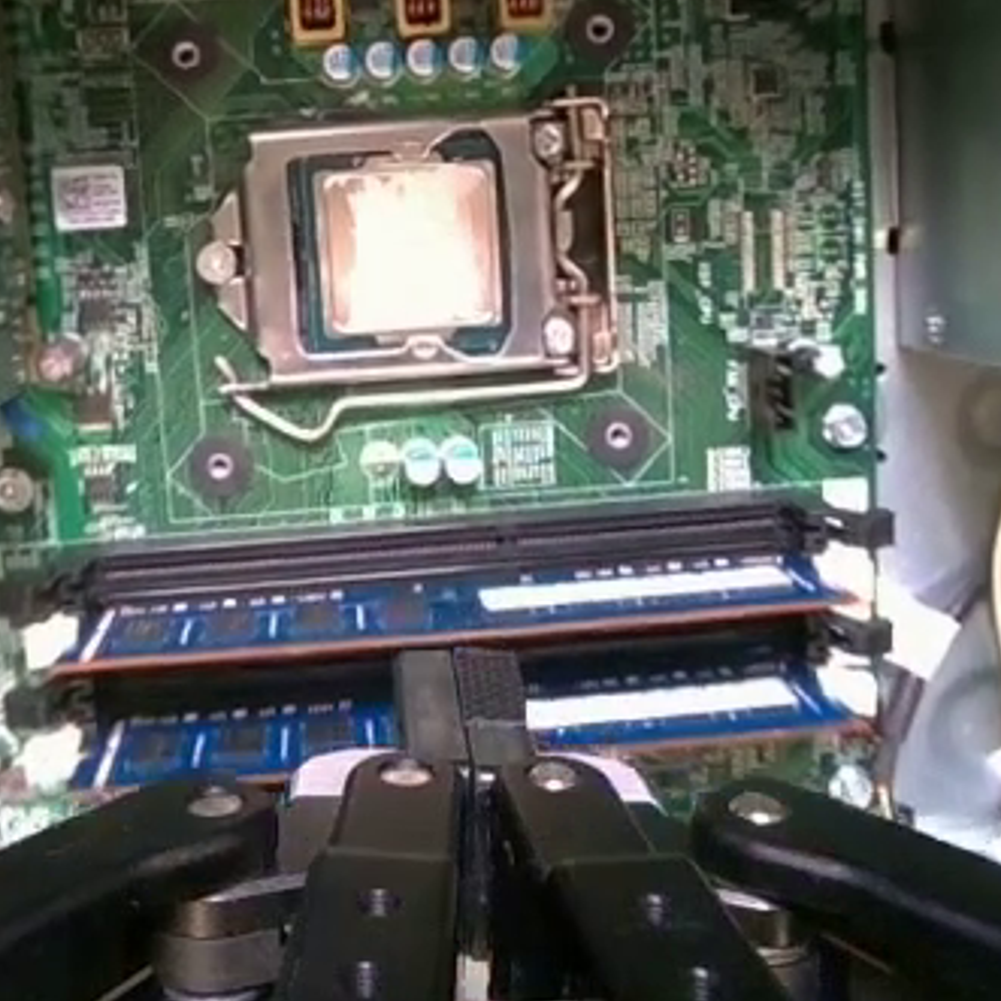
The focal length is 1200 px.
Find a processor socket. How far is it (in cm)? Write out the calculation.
Position in the image: (379, 252)
Opposite edges: (211, 287), (611, 245)
Size in pixels = sqrt((611 - 211)^2 + (287 - 245)^2) = 402 px
True size: about 7.4 cm
Distance = focal length * true size / size in pixels = 1200 * 7.4 / 402 = 22.1 cm
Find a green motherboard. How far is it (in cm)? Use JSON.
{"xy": [346, 101], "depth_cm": 21.5}
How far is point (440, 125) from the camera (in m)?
0.21
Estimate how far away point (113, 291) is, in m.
0.22
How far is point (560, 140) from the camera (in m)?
0.22
